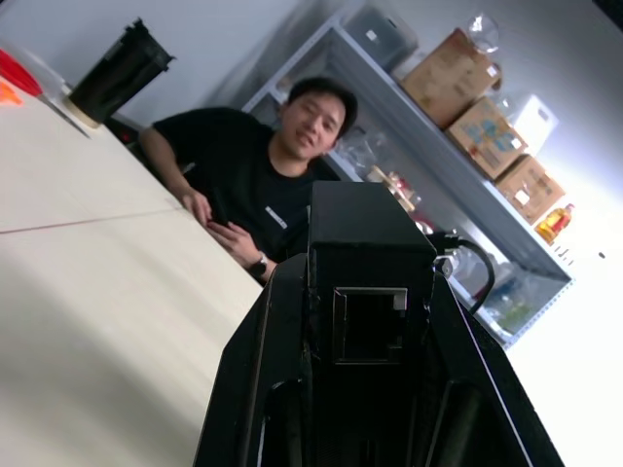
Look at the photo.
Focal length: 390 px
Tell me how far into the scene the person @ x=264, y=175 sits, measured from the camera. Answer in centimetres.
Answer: 103.8 centimetres
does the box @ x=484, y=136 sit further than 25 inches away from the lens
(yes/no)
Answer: Yes
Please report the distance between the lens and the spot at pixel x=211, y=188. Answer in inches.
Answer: 39.1 inches
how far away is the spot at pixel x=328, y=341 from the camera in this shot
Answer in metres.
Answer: 0.067 metres
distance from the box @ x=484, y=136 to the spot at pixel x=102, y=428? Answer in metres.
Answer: 1.440 metres
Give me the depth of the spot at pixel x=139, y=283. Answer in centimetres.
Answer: 39.2 centimetres
